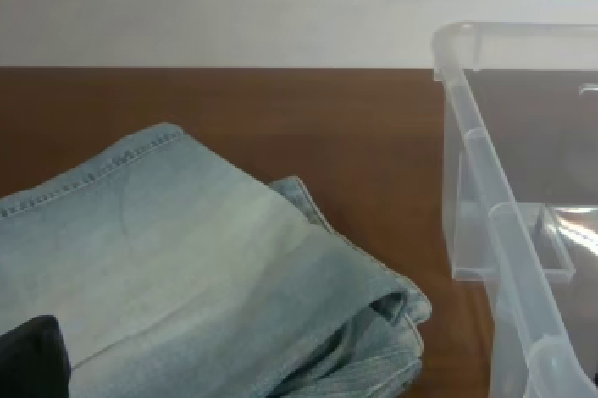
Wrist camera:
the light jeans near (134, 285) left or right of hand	left
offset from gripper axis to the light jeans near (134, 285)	left: 112 millimeters, down: 127 millimeters
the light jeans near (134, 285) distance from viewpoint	300 millimeters
